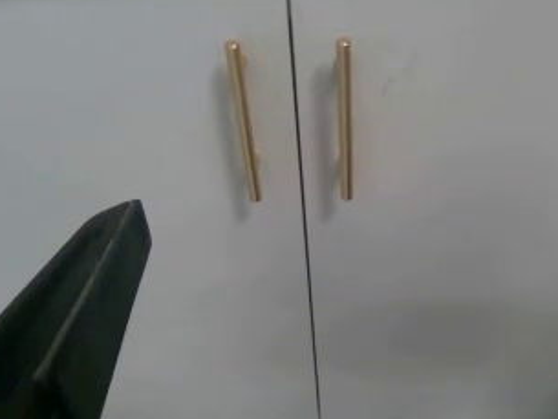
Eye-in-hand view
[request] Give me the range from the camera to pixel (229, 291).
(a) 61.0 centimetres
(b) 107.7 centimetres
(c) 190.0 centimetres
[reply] (a) 61.0 centimetres
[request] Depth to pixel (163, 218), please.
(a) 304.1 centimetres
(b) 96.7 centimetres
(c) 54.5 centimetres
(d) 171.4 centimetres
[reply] (c) 54.5 centimetres
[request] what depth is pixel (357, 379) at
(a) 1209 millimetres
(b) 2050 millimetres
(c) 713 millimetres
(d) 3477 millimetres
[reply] (c) 713 millimetres
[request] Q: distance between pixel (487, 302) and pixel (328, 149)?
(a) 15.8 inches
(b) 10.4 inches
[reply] (b) 10.4 inches
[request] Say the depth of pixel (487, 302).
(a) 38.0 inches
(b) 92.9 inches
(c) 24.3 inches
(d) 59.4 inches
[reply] (c) 24.3 inches
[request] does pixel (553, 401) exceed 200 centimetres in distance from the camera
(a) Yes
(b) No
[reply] (b) No
